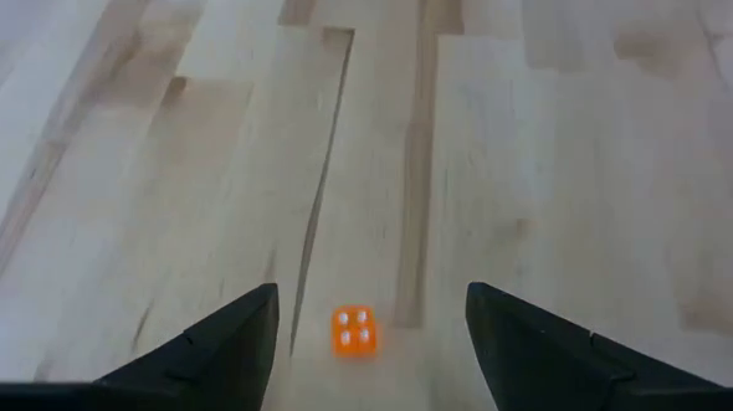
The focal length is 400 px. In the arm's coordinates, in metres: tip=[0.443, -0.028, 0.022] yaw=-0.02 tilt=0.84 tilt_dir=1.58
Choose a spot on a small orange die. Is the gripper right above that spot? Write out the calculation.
Small orange die: at (353, 323)
Where the gripper would land: (372, 324)
Offset right in the image ≈ -0.007 m
Offset up in the image ≈ 0.001 m
Image right, in the arm's axes = (cos(yaw), sin(yaw)) = (cos(-0.02), sin(-0.02)) = (1.000, -0.020)
Image up, in the arm's axes = (-sin(yaw), cos(yaw)) = (0.020, 1.000)
Move = offset right * image right + offset up * image up = -0.007 * (1.000, -0.020) + 0.001 * (0.020, 1.000) = (-0.007, 0.001) m
New position = tip + move = (0.443, -0.028) + (-0.007, 0.001) = (0.436, -0.027) m
Distance to move = sqrt((-0.007)^2 + 0.001^2) = 0.007 m
Lined up (within 0.02 m)? 0.007 < 0.02, so yes
